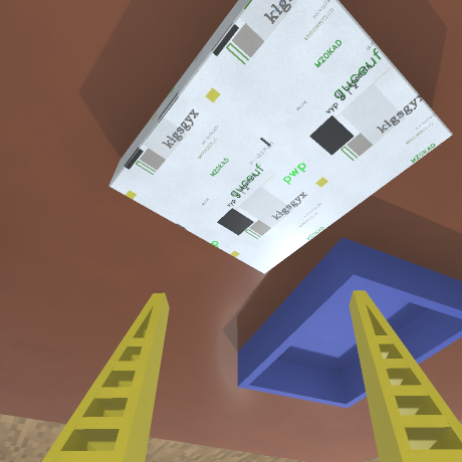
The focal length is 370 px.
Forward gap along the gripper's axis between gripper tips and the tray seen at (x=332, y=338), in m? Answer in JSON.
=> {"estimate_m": 0.100}
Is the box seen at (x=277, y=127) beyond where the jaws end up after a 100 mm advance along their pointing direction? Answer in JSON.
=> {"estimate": false}
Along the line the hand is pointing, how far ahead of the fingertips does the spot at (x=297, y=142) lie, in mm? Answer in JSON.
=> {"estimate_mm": 78}
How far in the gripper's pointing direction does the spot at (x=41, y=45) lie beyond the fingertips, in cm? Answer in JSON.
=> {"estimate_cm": 10.3}
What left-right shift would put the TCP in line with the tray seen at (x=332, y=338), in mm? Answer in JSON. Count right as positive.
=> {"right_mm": 76}
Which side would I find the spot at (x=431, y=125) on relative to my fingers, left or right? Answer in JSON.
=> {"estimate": "right"}
